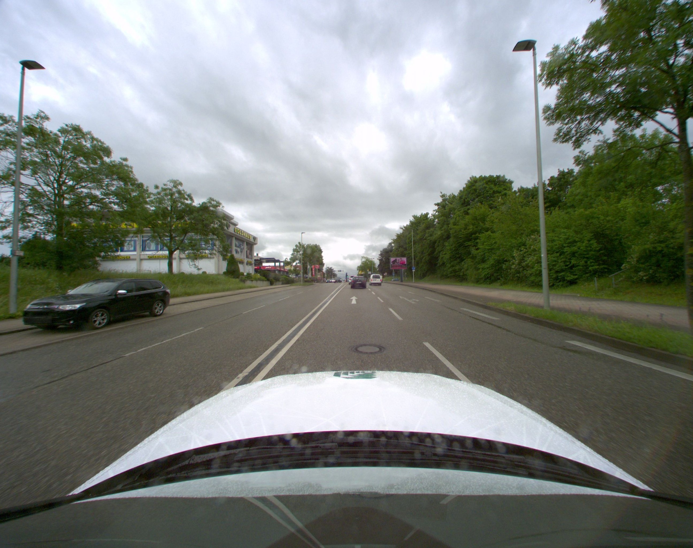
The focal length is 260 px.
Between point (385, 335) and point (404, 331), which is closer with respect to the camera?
point (385, 335)

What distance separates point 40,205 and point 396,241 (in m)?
62.7

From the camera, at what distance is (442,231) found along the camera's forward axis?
136 ft

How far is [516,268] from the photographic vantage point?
2257cm

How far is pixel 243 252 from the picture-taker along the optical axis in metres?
52.4

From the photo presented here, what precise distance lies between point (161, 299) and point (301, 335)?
894 cm

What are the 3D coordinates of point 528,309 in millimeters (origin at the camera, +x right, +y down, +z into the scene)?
(6368, 1323, 9312)

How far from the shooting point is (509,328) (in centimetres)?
726

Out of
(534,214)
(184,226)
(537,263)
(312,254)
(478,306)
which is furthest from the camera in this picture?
(312,254)

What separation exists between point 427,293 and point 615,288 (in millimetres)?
10736

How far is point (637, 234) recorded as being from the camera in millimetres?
13649

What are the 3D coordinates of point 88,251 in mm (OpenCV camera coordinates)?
(-16657, -1325, 16408)

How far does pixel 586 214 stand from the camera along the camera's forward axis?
668 inches

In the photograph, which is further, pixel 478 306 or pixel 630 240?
pixel 630 240

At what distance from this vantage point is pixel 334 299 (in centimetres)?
1644

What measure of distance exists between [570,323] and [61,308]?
1500cm

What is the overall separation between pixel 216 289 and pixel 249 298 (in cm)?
806

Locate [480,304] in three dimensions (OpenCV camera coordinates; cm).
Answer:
(638, 157, 1287)

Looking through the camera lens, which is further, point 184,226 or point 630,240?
point 184,226

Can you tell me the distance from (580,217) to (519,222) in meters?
5.34

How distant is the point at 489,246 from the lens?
27.8 meters

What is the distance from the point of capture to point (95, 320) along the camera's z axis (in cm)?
866

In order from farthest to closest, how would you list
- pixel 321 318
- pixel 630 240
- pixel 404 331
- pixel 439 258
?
pixel 439 258, pixel 630 240, pixel 321 318, pixel 404 331
